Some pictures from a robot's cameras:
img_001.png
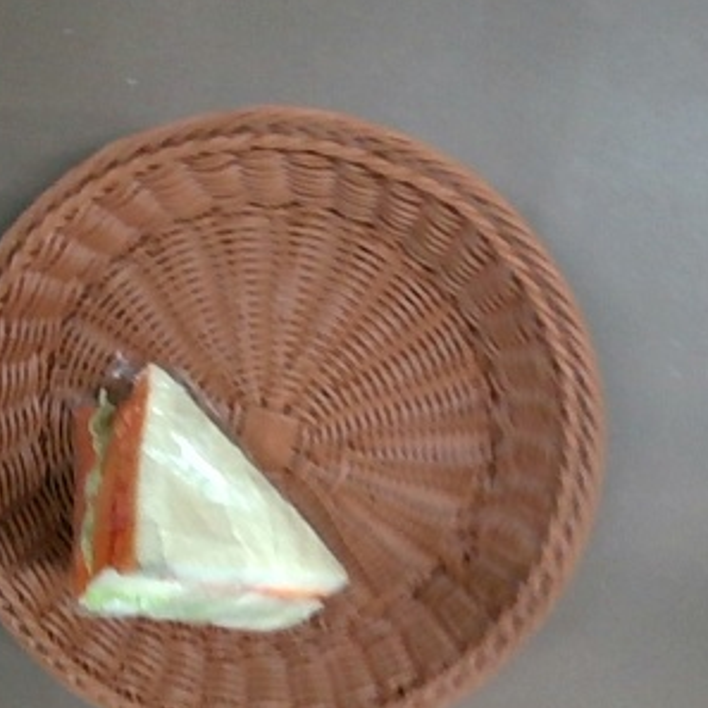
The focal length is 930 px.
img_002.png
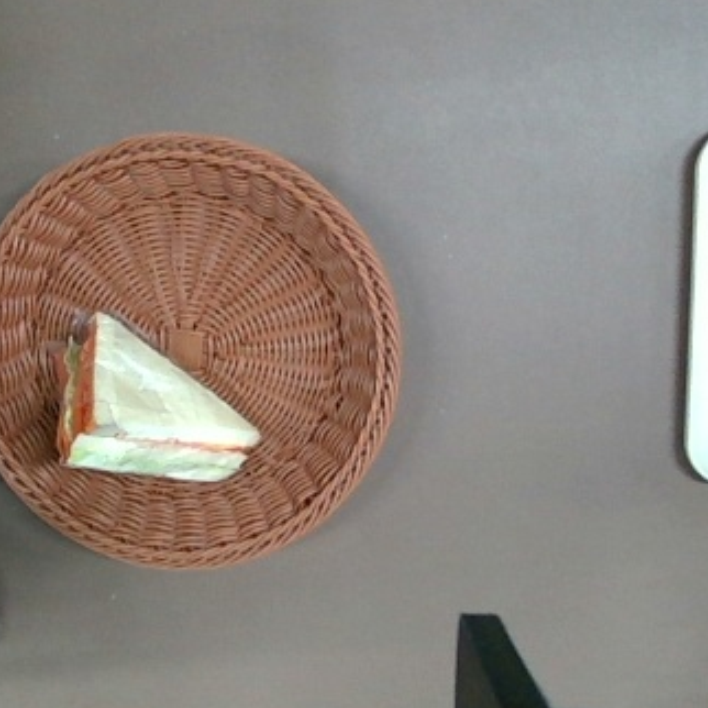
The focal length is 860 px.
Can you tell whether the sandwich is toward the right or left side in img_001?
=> Left.
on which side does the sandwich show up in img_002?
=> Left.
